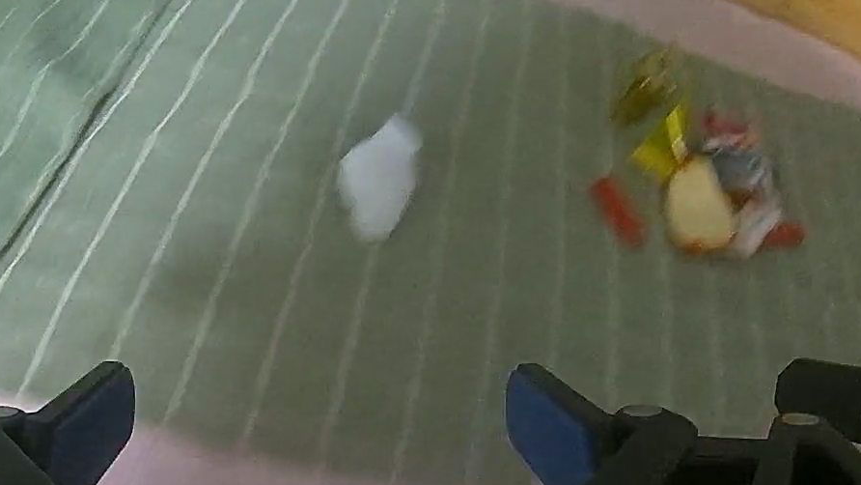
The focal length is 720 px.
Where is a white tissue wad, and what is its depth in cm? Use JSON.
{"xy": [379, 181], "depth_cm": 33.0}
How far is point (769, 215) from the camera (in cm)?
35.9
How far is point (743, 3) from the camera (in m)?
0.562
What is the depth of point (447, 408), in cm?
28.5
